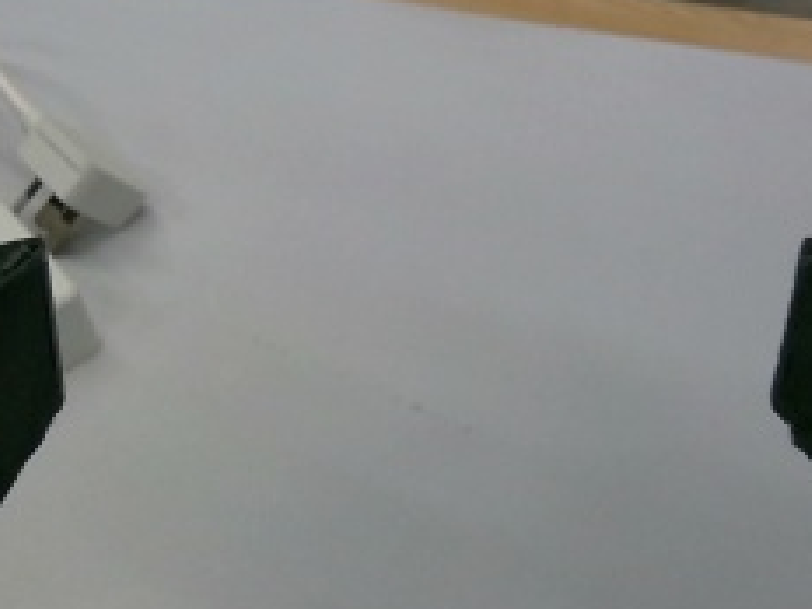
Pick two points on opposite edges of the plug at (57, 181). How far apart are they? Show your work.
Physical span: about 3.6 cm
Opposite edges: (21, 145), (98, 222)
Span in the image = sqrt((98 - 21)^2 + (222 - 145)^2) = 109 px
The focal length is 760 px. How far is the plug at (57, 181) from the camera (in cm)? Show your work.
Depth = focal length * physical span / span in the image = 760 * 3.6 / 109 = 25.1 cm
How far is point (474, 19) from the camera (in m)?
0.387
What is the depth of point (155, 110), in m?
0.329
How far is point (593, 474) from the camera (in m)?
0.186
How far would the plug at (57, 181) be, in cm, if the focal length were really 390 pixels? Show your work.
Depth = focal length * physical span / span in the image = 390 * 3.6 / 109 = 12.9 cm
